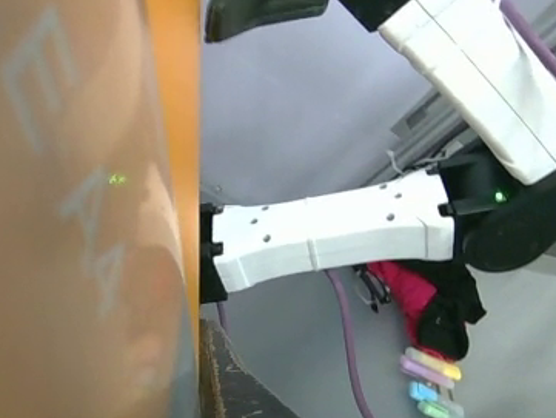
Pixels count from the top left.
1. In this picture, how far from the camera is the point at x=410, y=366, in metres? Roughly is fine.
0.88 m
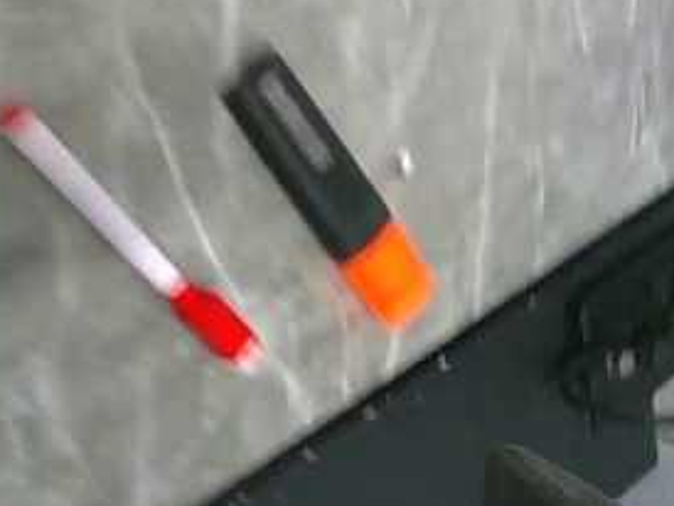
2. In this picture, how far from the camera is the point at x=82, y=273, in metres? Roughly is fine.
0.28 m
